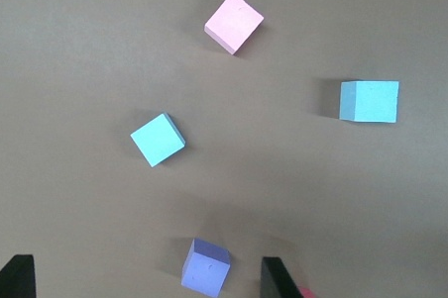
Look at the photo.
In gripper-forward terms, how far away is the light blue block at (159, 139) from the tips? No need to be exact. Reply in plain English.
The remaining forward travel before the fingers are even with the light blue block at (159, 139) is 0.42 m.
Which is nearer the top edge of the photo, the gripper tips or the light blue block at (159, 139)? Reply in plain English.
The light blue block at (159, 139) is nearer the top of the photo than the gripper tips.
